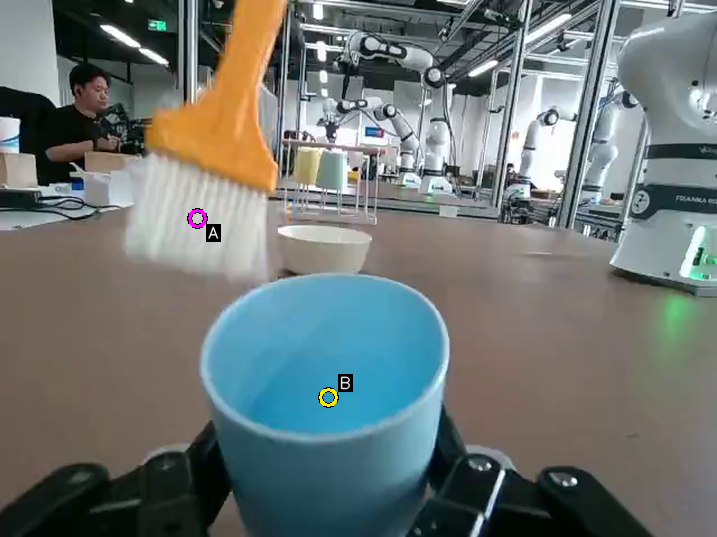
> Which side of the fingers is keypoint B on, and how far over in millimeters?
left: 3
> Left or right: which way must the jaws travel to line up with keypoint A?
left
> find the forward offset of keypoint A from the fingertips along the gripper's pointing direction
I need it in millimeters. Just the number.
35
